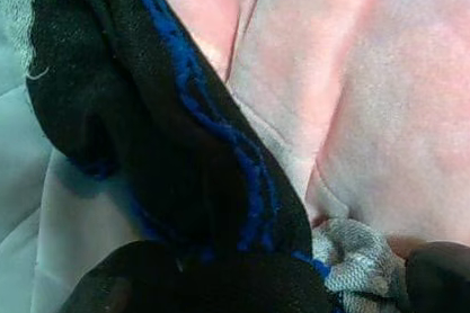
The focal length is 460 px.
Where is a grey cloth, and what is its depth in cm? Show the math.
Position in the image: (365, 275)
Endpoints: (335, 292), (403, 263)
Size in pixels = √((403 - 335)² + (292 - 263)²) = 74 px
Physical size ≈ 1.7 cm
Distance from the camera = focal length × physical size / size in pixels = 460 × 1.7 / 74 = 10.6 cm
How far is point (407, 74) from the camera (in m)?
0.098
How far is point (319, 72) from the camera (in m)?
0.106
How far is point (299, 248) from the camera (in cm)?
9.6
